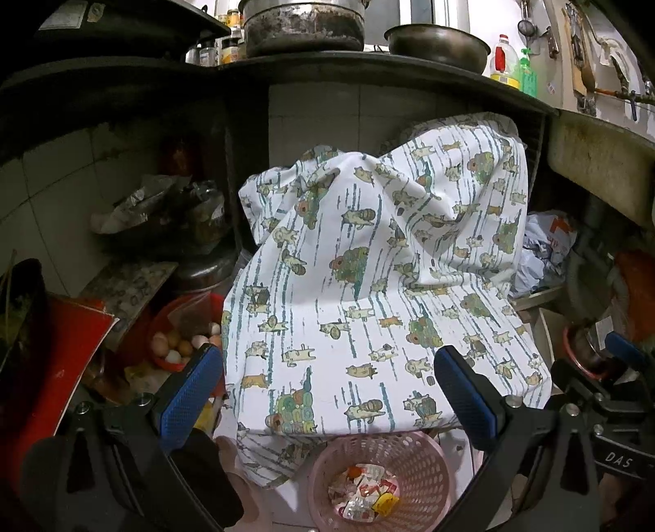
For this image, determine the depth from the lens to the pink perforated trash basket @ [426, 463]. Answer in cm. 34.8
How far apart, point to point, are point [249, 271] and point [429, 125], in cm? 49.8
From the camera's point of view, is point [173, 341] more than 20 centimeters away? yep
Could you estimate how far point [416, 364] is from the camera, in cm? 36.1
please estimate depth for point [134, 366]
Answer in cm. 42.6
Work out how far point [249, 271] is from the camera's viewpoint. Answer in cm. 41.0
